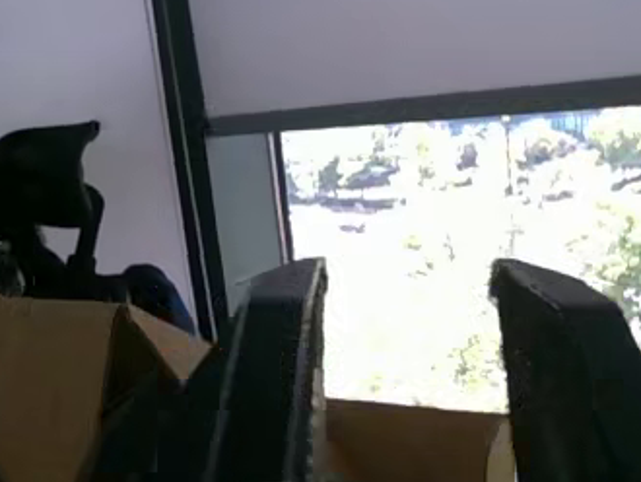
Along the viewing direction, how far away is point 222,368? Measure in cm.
7.4
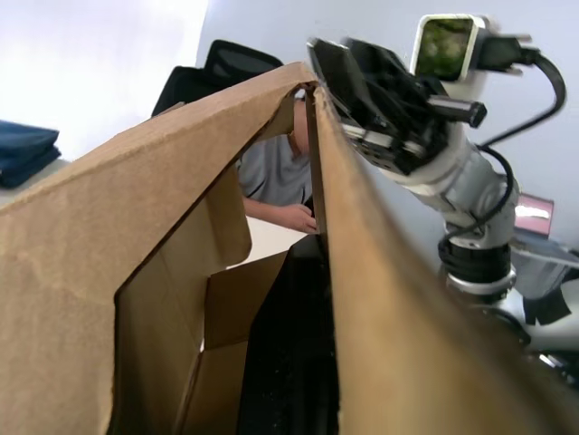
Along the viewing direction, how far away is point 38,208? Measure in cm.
6.3
